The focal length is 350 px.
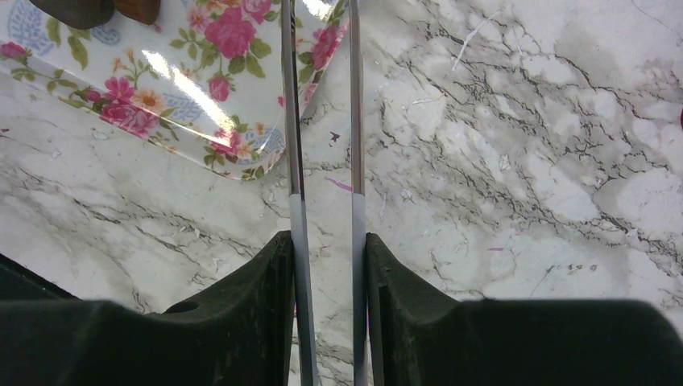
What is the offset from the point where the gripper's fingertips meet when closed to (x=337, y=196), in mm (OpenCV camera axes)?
(1, -18, 84)

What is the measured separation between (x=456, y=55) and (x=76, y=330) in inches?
8.60

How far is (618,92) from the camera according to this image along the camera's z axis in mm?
220

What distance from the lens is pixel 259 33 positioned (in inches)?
7.55

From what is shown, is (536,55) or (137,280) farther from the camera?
(137,280)

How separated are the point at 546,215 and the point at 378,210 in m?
0.12

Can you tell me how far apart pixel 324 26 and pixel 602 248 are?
0.26 m

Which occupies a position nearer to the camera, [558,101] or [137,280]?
[558,101]

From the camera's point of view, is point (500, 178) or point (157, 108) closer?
point (157, 108)

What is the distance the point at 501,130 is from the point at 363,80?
0.312 ft

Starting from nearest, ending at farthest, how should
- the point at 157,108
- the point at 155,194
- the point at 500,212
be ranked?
the point at 157,108 < the point at 155,194 < the point at 500,212

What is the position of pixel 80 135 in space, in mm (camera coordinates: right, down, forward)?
(-158, -36, 208)

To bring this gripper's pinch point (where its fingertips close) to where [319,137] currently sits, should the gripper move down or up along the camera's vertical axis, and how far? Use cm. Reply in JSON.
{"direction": "up", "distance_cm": 5.5}

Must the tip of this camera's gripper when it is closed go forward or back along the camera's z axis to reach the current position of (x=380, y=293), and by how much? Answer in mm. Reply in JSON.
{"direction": "back", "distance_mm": 66}

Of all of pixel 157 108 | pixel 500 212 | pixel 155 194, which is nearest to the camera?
pixel 157 108

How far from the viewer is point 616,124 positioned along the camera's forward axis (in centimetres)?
22.8

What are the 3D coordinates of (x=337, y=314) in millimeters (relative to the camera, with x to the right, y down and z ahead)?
(-5, 91, 267)

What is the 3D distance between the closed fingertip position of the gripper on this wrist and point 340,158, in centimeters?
8.6

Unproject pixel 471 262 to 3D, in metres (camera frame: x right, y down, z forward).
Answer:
(0.095, 0.050, 0.259)

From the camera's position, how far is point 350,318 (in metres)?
0.27

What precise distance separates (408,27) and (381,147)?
71mm

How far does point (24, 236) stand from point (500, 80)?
32.2 cm

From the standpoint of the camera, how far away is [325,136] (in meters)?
0.22

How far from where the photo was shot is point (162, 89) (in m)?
0.20

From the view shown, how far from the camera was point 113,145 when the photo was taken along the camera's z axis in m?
0.21

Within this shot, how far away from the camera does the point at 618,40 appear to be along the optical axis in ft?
0.69

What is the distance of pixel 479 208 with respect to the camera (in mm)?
243
